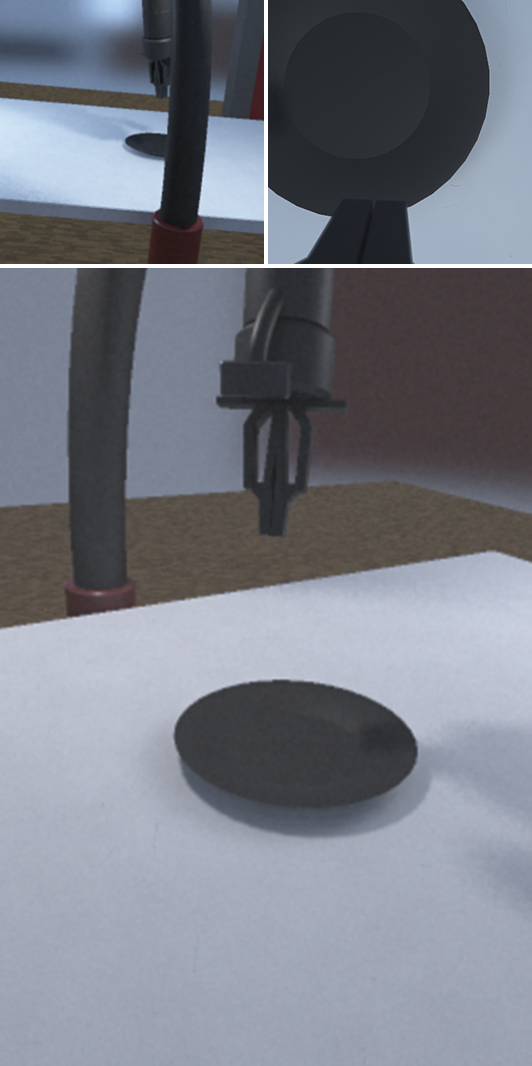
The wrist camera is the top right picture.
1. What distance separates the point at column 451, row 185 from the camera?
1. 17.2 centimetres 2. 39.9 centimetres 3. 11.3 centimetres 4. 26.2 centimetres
4
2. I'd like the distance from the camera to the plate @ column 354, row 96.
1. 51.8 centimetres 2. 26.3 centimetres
2
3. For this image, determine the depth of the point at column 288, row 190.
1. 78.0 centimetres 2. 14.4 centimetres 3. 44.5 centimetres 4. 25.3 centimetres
4
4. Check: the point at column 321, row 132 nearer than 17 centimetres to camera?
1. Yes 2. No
2
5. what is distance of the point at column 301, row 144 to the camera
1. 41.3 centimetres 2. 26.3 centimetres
2
